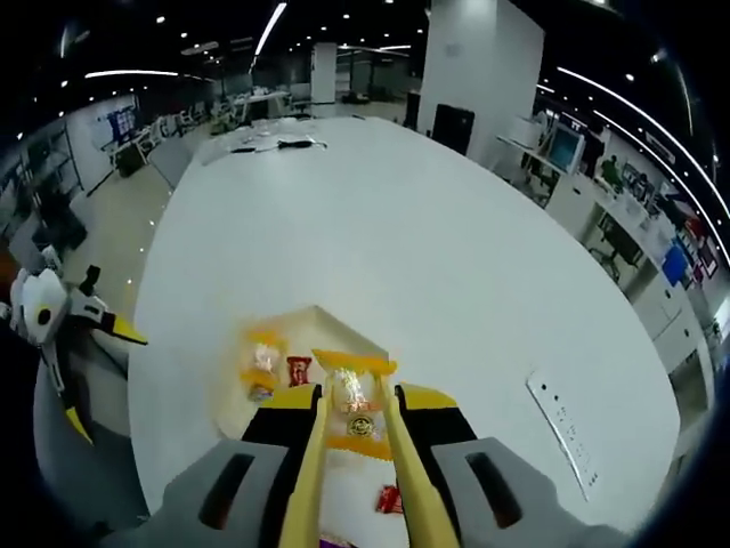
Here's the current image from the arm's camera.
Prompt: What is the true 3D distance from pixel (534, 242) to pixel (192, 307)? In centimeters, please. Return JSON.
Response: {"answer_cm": 77.5}

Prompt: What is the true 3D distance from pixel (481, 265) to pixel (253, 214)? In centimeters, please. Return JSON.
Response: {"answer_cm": 50.8}

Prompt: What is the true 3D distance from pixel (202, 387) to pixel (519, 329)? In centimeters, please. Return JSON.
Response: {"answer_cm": 49.0}

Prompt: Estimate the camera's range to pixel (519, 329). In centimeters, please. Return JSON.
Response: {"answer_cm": 33.7}

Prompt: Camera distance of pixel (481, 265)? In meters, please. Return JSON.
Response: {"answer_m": 0.435}

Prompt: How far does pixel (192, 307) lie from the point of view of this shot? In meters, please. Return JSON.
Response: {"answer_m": 0.327}

